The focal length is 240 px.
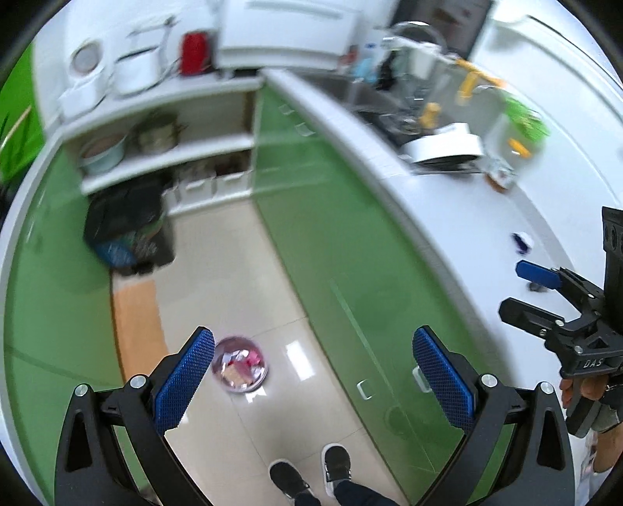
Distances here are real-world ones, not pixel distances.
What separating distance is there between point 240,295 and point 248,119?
945 millimetres

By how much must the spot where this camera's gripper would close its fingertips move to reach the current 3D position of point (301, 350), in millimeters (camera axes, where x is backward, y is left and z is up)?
(-888, 59, -356)

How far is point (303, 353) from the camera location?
1.017 meters

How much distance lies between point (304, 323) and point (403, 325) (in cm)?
67.1

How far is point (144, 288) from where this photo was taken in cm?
99.0

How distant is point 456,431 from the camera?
0.376 metres

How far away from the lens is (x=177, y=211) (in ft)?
3.859

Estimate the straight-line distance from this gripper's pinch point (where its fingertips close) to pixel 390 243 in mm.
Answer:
361

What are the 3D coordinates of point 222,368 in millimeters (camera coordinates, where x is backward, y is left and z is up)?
(-840, 365, -418)

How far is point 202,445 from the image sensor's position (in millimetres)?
692

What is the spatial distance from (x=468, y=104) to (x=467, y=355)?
2.709 feet

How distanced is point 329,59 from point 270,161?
574 mm

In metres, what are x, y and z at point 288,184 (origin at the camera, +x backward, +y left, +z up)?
(-0.837, 0.096, 0.288)

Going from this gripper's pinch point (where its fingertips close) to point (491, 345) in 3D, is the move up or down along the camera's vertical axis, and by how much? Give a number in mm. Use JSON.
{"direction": "down", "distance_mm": 90}

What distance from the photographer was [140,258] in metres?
0.937

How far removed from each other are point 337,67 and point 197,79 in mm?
653

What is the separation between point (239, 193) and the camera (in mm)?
1320

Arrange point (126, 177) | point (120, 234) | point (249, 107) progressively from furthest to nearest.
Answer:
point (249, 107), point (126, 177), point (120, 234)

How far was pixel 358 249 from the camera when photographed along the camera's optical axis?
0.564 metres

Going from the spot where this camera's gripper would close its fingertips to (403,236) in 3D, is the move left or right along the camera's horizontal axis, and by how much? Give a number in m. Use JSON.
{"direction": "right", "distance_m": 0.161}

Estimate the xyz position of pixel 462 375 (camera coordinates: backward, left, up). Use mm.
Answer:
(-68, -54, -41)

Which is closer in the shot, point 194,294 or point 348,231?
point 348,231

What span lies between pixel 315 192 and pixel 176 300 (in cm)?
84.1

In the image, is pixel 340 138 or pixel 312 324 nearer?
pixel 340 138

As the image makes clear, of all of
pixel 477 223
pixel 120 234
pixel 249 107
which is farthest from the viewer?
pixel 249 107

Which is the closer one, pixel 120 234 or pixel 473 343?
pixel 473 343

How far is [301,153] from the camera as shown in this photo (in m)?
0.672
